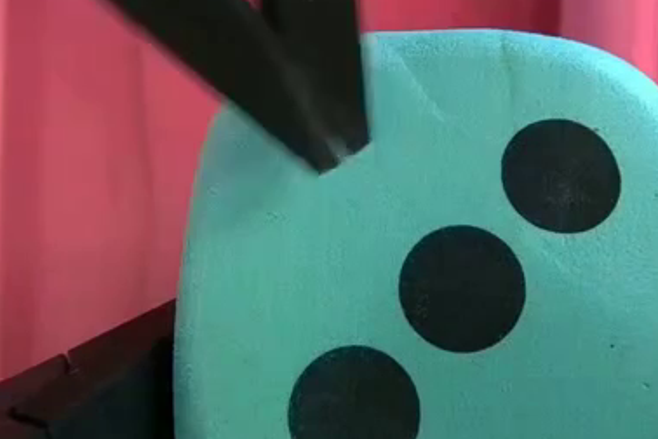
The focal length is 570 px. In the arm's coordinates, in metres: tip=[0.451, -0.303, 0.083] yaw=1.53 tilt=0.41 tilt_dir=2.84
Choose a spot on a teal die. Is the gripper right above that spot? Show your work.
Teal die: pixel (453, 281)
Going straight down, the gripper lands at: (453, 314)
Offset right in the picture: about -0.007 m
Offset up in the picture: about 0.009 m
Picture right, in the arm's axes = (cos(yaw), sin(yaw)) = (cos(1.53), sin(1.53)) = (0.041, 0.999)
Picture up, in the arm's axes = (-sin(yaw), cos(yaw)) = (-0.999, 0.041)
Move = offset right * picture right + offset up * picture up = -0.007 * (0.041, 0.999) + 0.009 * (-0.999, 0.041) = (-0.009, -0.007) m
New position = tip + move = (0.451, -0.303) + (-0.009, -0.007) = (0.442, -0.310) m
Distance to move = sqrt((-0.009)^2 + (-0.007)^2) = 0.011 m
Lined up (within 0.02 m)? 0.011 < 0.02, so yes
